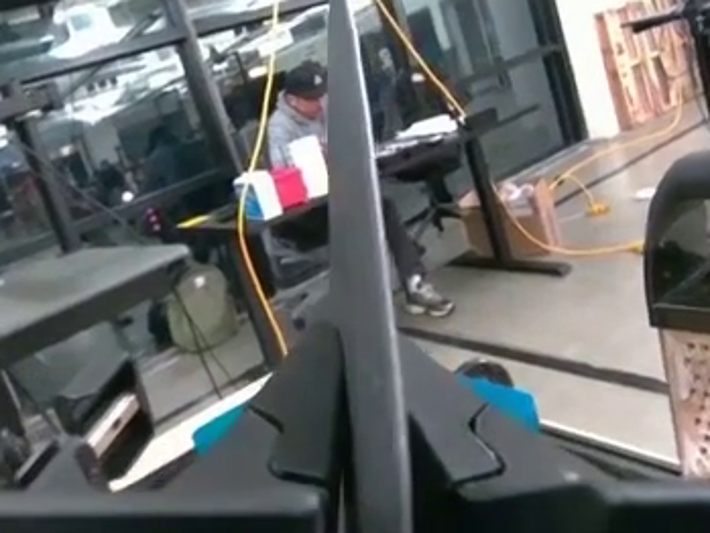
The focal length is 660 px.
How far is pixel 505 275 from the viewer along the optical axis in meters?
3.37

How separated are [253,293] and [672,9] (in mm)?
2450

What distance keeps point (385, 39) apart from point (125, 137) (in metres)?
1.75

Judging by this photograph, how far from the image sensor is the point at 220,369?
3.20 meters

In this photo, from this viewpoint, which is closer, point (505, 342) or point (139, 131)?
point (505, 342)

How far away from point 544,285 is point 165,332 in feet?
6.57

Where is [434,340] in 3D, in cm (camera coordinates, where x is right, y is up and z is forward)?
(33.1, -31.5, 289.6)

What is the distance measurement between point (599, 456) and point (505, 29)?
4.98 m

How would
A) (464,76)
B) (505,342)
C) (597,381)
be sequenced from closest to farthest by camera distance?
(597,381) → (505,342) → (464,76)

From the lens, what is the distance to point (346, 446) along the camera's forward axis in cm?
7.7

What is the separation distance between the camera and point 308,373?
0.279 ft

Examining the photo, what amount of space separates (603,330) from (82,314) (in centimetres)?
204.1

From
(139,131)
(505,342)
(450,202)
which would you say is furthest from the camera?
(450,202)

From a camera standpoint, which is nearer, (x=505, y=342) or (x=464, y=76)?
(x=505, y=342)

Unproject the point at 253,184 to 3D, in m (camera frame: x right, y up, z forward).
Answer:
(-0.366, 0.294, 2.315)

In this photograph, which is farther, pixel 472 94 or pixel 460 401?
pixel 472 94

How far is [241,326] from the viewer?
3499mm

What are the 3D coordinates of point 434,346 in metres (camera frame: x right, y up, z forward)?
(0.323, -0.333, 2.829)

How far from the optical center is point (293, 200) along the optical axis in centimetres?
239.7

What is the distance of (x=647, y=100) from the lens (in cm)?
533.0

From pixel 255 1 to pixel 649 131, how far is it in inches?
123.98

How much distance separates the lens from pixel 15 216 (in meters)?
3.31

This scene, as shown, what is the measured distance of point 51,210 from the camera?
1451 millimetres
